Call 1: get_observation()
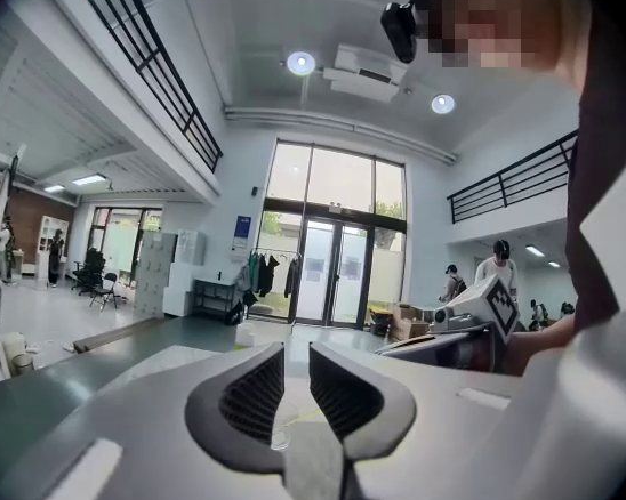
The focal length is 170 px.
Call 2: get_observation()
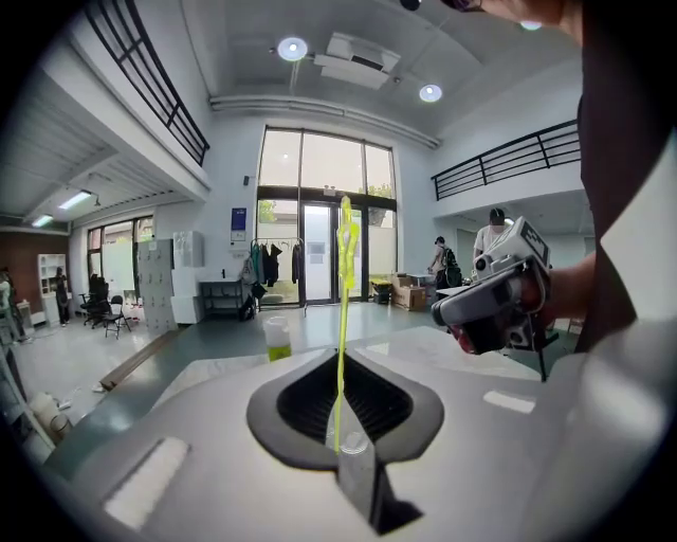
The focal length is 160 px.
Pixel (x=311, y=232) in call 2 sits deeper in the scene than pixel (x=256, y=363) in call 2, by 3.1 metres.
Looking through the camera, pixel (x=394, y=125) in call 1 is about 3.9 metres away.
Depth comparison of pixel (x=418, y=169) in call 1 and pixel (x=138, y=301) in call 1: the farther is pixel (x=418, y=169) in call 1.
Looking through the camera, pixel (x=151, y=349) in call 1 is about 1.3 metres away.
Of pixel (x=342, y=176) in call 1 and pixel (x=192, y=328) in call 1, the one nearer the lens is pixel (x=192, y=328) in call 1.
